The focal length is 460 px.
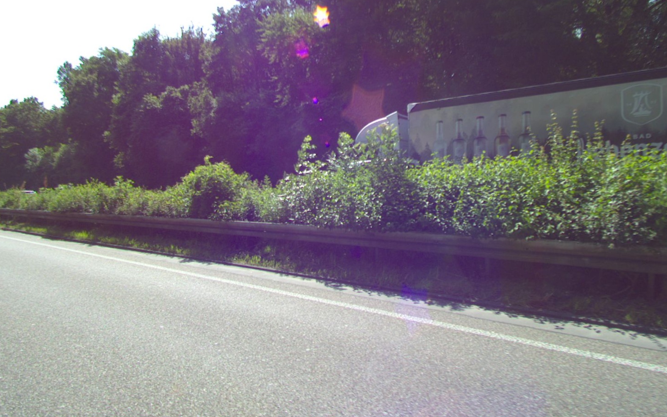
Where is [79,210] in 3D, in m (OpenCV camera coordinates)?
(-8.73, 0.06, 15.81)

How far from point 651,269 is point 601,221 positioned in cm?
71

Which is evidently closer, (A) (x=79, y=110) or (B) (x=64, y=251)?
(B) (x=64, y=251)

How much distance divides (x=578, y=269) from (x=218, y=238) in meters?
7.83

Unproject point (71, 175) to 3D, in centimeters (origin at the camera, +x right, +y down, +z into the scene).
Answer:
(-3537, -443, 6175)

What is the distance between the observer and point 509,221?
19.4ft

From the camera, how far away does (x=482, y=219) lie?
6.48m

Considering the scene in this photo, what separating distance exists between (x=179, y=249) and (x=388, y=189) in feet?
18.5

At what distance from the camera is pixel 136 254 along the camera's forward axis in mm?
11345

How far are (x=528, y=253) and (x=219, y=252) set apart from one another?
652 centimetres

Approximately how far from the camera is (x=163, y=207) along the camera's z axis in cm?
1224

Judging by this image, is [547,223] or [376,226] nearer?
[547,223]

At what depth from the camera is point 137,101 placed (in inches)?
1856

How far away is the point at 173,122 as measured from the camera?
42.4 metres

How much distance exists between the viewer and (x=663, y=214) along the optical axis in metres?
5.23

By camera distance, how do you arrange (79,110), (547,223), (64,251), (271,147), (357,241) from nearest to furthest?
(547,223), (357,241), (64,251), (271,147), (79,110)

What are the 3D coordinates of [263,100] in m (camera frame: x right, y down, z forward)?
(-5.40, -8.11, 34.85)

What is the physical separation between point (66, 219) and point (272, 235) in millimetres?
11348

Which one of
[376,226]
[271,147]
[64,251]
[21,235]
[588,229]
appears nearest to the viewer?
[588,229]

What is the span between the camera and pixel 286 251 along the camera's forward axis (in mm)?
9436

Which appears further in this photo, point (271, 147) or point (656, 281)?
point (271, 147)

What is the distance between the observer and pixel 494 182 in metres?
7.30

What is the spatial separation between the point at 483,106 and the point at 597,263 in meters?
9.24
